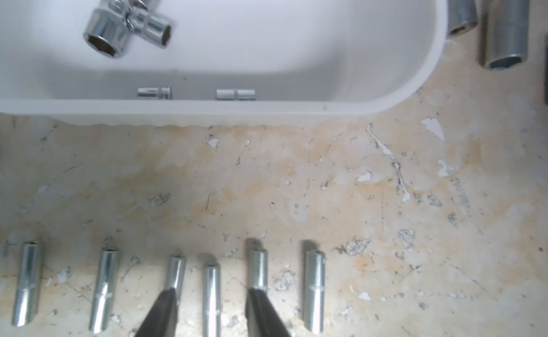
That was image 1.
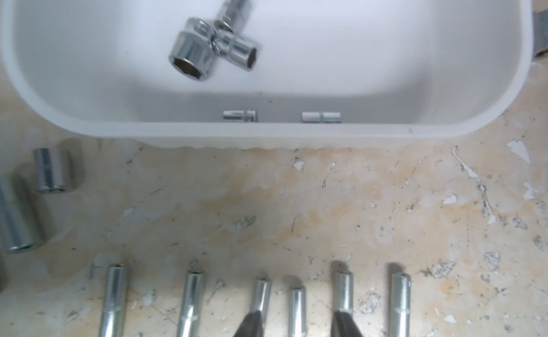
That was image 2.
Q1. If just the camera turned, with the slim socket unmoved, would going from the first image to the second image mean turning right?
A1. no

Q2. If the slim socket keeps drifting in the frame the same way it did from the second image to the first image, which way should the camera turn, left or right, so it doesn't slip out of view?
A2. left

